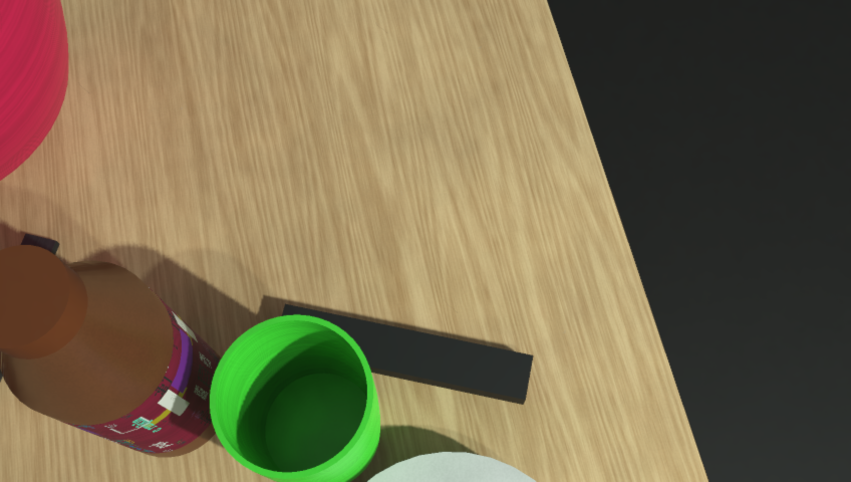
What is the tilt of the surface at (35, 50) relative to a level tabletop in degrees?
83
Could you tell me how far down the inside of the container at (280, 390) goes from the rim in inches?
3
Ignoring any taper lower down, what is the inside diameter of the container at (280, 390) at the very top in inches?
2
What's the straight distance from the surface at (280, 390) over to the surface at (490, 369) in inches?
4
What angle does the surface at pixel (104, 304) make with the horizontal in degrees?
65
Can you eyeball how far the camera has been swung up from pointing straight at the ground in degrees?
21
